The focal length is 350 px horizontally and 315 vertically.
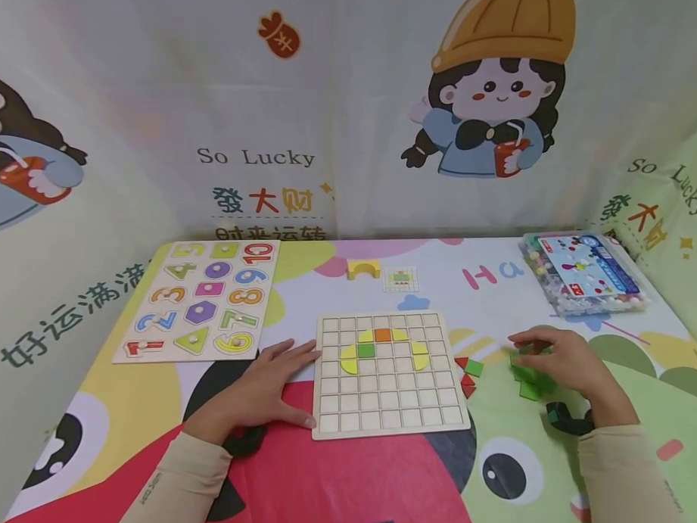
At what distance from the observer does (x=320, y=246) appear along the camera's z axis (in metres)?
0.753

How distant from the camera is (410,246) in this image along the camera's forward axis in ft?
2.485

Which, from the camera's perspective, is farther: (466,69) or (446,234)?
(446,234)

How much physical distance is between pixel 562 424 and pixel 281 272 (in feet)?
1.752

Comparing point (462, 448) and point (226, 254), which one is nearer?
point (462, 448)

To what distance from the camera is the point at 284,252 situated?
2.429ft

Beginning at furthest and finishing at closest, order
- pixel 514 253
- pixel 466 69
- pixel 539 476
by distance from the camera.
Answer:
pixel 514 253
pixel 466 69
pixel 539 476

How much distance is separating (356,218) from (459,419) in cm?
46.5

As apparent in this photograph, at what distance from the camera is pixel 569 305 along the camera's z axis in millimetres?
586

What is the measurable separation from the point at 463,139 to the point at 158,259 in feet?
2.136

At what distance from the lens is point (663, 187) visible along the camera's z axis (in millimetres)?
630

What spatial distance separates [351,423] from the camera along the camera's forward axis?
490mm

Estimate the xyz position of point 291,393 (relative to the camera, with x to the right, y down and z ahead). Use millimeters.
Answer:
(-86, 221, 536)

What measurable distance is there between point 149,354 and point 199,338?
74 millimetres

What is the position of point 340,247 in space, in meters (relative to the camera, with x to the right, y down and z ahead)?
(-0.017, -0.033, 0.758)

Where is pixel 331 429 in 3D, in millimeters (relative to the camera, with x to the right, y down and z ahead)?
(-23, 259, 486)

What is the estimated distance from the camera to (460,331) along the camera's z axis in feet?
1.923

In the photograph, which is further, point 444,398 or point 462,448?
point 444,398

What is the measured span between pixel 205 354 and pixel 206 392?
2.51 inches

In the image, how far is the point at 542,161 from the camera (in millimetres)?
653

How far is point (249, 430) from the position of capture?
1.560ft

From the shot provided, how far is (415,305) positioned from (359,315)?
105 mm

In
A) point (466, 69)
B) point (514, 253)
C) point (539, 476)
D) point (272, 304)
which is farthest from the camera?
point (514, 253)
